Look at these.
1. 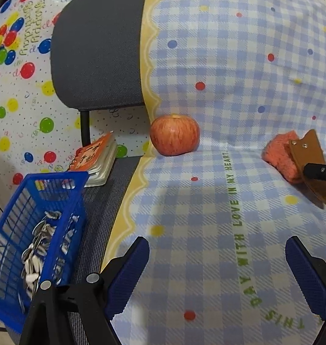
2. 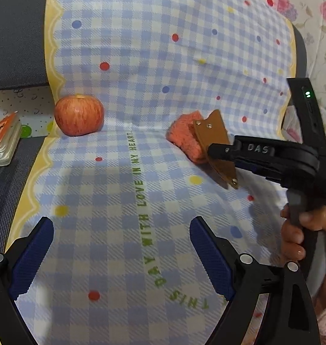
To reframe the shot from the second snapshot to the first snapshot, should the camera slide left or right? left
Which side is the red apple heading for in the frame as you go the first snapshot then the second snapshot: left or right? left
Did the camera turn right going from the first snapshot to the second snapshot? yes
